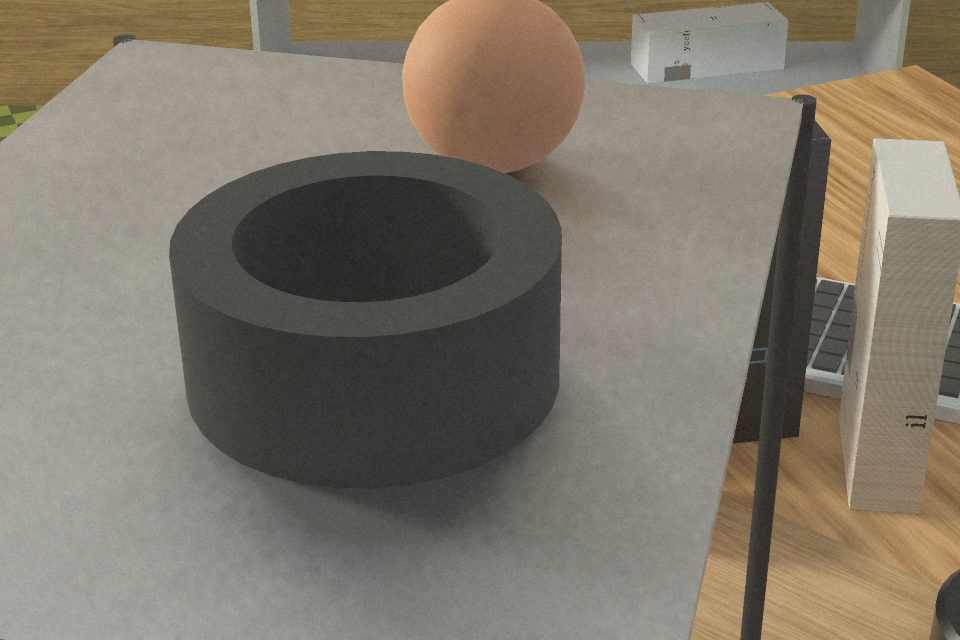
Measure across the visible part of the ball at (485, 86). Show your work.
Real size ≈ 6.4 cm
Edges: (403, 86), (584, 86)
Size in pixels = 584 - 403 = 181 px
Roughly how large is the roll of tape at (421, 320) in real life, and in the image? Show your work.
Real size ≈ 10.6 cm
Edges: (177, 320), (559, 320)
Size in pixels = 559 - 177 = 382 px
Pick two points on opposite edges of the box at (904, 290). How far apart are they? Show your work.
Real size ≈ 21.2 cm
Edges: (877, 511), (923, 140)
Size in pixels = sqrt((923 - 877)^2 + (511 - 140)^2) = 374 px
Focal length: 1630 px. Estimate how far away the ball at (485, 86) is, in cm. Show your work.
Distance = focal length * real size / size in pixels = 1630 * 6.4 / 181 = 57.6 cm
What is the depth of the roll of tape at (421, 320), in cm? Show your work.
Distance = focal length * real size / size in pixels = 1630 * 10.6 / 382 = 45.2 cm
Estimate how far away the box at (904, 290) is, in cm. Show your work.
Distance = focal length * real size / size in pixels = 1630 * 21.2 / 374 = 92.4 cm
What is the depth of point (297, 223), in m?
0.494
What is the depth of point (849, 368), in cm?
97.8
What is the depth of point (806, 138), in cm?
66.4
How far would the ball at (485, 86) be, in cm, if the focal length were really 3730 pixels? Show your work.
Distance = focal length * real size / size in pixels = 3730 * 6.4 / 181 = 131.9 cm
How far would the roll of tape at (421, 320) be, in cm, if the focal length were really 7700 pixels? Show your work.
Distance = focal length * real size / size in pixels = 7700 * 10.6 / 382 = 213.7 cm
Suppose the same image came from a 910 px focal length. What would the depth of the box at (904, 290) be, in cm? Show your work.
Distance = focal length * real size / size in pixels = 910 * 21.2 / 374 = 51.6 cm
